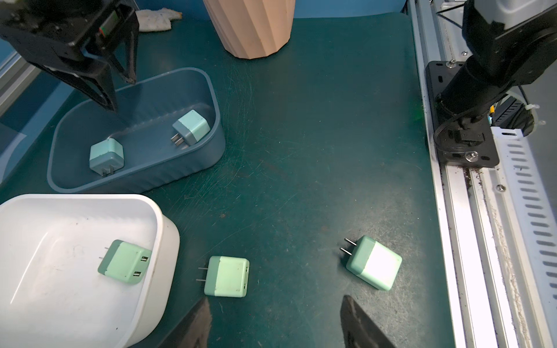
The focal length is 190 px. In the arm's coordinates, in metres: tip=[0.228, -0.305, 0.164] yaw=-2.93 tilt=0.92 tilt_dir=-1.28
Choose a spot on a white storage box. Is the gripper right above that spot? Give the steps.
White storage box: pixel (64, 306)
Where the gripper would land: (289, 290)
Gap right in the image: about -0.286 m
Gap up in the image: about -0.016 m
Image right, in the arm's axes = (cos(yaw), sin(yaw)) = (cos(-2.93), sin(-2.93)) = (-0.978, -0.210)
Image up, in the arm's axes = (-sin(yaw), cos(yaw)) = (0.210, -0.978)
Move = gap right * image right + gap up * image up = -0.286 * (-0.978, -0.210) + (-0.016) * (0.210, -0.978) = (0.276, 0.076) m
Goal = tip + move = (0.228, -0.305) + (0.276, 0.076) = (0.504, -0.229) m
Length of the move = sqrt(0.276^2 + 0.076^2) = 0.286 m
Lined up (within 0.02 m)? 0.286 >= 0.02, so no
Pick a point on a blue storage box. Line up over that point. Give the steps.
Blue storage box: pixel (153, 102)
Where the gripper would land: (289, 290)
Gap right in the image: about -0.224 m
Gap up in the image: about 0.273 m
Image right, in the arm's axes = (cos(yaw), sin(yaw)) = (cos(-2.93), sin(-2.93)) = (-0.978, -0.210)
Image up, in the arm's axes = (-sin(yaw), cos(yaw)) = (0.210, -0.978)
Move = gap right * image right + gap up * image up = -0.224 * (-0.978, -0.210) + 0.273 * (0.210, -0.978) = (0.276, -0.220) m
Goal = tip + move = (0.228, -0.305) + (0.276, -0.220) = (0.504, -0.525) m
Length of the move = sqrt(0.276^2 + (-0.220)^2) = 0.353 m
Lined up already (within 0.02 m)? 0.353 >= 0.02, so no
